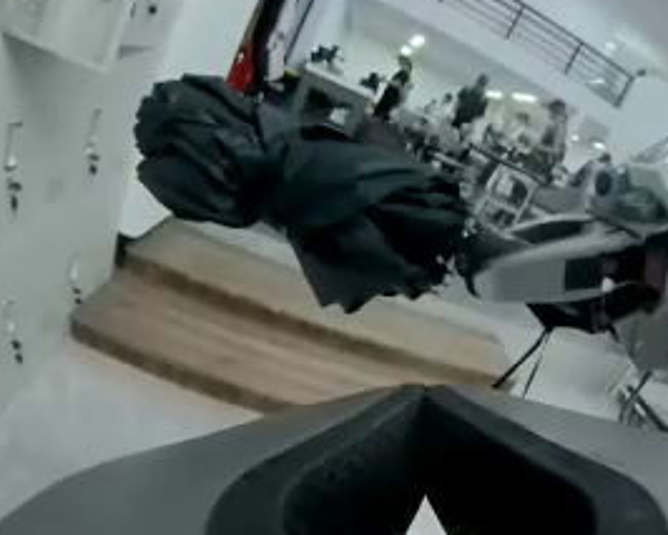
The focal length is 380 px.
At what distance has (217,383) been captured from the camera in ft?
4.175

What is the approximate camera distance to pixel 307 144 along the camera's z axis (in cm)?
22.6

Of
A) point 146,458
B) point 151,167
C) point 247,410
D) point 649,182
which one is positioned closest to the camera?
point 146,458

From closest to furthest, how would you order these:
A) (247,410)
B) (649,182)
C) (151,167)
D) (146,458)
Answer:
1. (146,458)
2. (649,182)
3. (151,167)
4. (247,410)

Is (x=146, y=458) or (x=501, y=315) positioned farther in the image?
(x=501, y=315)

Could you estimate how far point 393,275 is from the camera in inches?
8.43

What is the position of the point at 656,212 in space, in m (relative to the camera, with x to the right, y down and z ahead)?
(0.193, -0.027, 0.176)

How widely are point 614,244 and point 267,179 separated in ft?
0.686

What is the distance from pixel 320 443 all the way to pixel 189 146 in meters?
0.189

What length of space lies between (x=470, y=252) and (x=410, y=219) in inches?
1.85

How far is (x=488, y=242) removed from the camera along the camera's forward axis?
220mm

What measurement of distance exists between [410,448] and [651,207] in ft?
0.669

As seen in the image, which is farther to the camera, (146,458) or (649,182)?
(649,182)

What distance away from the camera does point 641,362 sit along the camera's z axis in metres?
0.206

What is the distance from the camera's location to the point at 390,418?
96 mm

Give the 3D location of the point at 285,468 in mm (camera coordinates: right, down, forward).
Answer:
(-11, 40, 74)

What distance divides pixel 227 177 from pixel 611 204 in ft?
0.837

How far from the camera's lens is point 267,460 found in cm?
7.7

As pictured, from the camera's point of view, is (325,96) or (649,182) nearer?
(649,182)

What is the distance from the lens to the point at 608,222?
21.0cm

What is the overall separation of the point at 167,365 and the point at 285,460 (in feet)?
4.377

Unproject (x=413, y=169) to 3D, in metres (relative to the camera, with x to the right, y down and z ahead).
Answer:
(0.047, -0.059, 0.219)

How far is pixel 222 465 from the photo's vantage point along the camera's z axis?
77 mm
